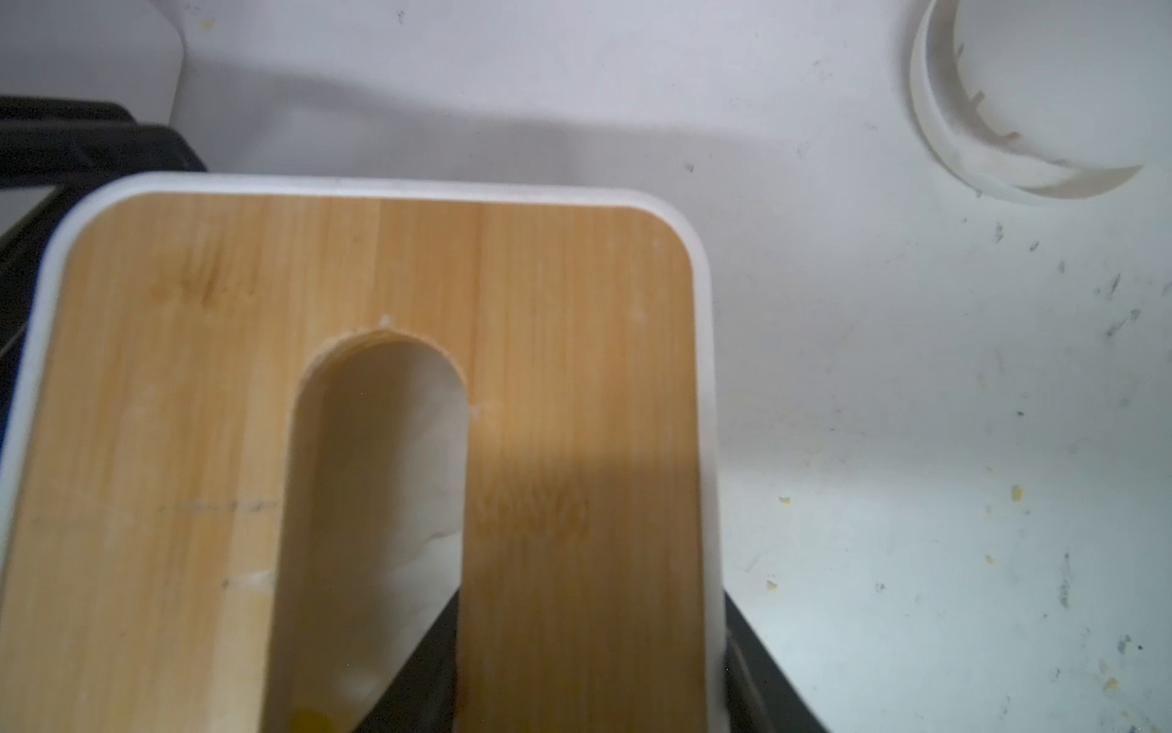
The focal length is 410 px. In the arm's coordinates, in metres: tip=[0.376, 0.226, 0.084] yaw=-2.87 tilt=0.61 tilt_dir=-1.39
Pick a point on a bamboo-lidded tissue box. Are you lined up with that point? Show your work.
Bamboo-lidded tissue box: at (217, 288)
Spot straight below the gripper: (576, 523)
Gap right in the picture ≈ -0.073 m
Gap up in the picture ≈ 0.061 m
Picture right, in the arm's axes = (cos(yaw), sin(yaw)) = (cos(-2.87), sin(-2.87)) = (-0.963, -0.268)
Picture up, in the arm's axes = (-sin(yaw), cos(yaw)) = (0.268, -0.963)
Move = gap right × picture right + gap up × picture up = -0.073 × (-0.963, -0.268) + 0.061 × (0.268, -0.963) = (0.087, -0.039) m
Target = tip + move = (0.376, 0.226) + (0.087, -0.039) = (0.463, 0.187) m
Length of the move = √(0.087² + (-0.039)²) = 0.095 m
Lined up (within 0.02 m)? 0.095 ≥ 0.02, so no
